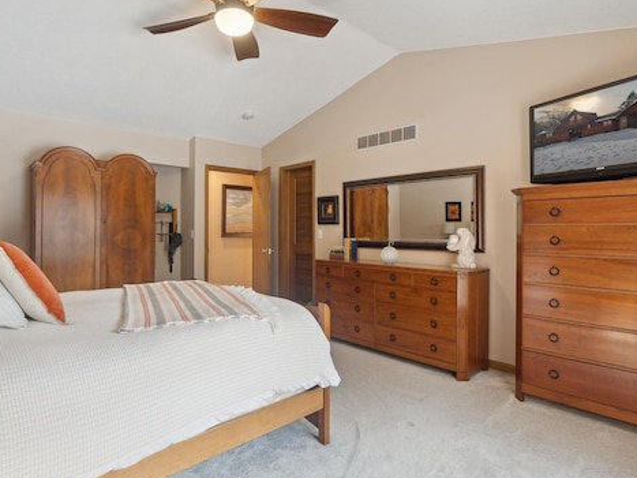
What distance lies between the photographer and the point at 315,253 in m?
4.76

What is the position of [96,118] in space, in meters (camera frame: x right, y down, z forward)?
(-2.44, -1.32, 3.91)

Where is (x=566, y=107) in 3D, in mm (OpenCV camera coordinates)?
(1709, -913, 2720)

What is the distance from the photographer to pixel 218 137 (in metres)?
4.85

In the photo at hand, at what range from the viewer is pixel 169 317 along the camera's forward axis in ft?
5.53

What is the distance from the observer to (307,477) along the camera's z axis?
173 cm

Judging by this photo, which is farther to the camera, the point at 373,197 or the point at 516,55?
the point at 373,197

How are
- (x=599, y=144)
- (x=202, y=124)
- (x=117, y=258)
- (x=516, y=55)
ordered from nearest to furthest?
(x=599, y=144) → (x=516, y=55) → (x=117, y=258) → (x=202, y=124)

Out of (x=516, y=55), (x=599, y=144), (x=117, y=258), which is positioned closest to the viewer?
(x=599, y=144)

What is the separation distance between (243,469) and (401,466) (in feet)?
2.54

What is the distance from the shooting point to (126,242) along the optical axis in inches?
151

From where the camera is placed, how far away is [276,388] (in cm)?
172

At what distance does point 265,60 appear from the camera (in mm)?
3603

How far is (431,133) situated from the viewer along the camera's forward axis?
12.0ft

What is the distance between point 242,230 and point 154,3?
363 cm

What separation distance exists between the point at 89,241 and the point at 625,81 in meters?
4.44

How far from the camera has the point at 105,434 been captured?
1185mm

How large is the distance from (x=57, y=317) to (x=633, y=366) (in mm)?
3065

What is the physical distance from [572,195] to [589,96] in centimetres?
71

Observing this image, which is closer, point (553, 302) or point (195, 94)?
point (553, 302)

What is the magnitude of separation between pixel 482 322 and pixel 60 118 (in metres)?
4.59

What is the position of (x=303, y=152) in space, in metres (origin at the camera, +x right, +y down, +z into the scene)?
(-0.22, -1.13, 4.89)

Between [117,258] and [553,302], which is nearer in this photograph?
[553,302]
